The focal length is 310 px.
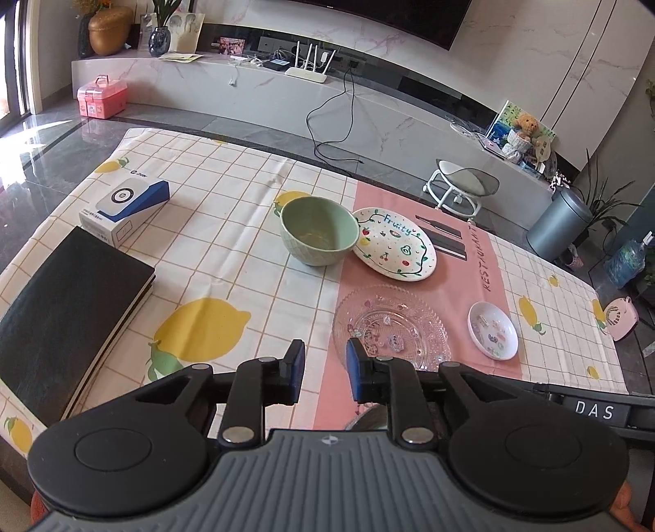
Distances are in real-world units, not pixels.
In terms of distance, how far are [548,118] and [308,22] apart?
1405 millimetres

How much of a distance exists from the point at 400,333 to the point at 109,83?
6.056ft

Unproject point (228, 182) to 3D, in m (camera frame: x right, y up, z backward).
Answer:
(-0.150, 0.137, -0.429)

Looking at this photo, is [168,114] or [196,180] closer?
[196,180]

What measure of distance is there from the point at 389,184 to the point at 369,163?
18.0cm

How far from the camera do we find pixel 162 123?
4.037 feet

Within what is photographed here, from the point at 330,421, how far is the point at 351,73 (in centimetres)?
158.1

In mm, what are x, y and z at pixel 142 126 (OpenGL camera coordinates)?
(-922, 729, -1182)

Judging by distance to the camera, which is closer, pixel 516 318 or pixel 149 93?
pixel 516 318

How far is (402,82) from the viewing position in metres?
1.34

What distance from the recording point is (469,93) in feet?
4.21

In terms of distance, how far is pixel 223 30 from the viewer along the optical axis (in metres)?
1.20

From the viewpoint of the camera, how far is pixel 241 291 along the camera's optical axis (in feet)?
1.05

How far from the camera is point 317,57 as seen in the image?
125.1 centimetres

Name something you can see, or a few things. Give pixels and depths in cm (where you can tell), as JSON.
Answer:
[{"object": "small white dish", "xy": [493, 330], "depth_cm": 38.6}, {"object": "blue-and-white box", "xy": [127, 205], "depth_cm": 31.0}, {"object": "green bowl", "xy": [319, 235], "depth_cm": 39.4}, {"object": "black book", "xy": [70, 323], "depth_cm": 20.9}, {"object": "pink fan", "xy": [622, 319]}, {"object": "clear beaded glass plate", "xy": [393, 332]}]

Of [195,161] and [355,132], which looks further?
[355,132]

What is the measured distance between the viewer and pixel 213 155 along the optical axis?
465mm

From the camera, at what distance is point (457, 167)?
1273 millimetres
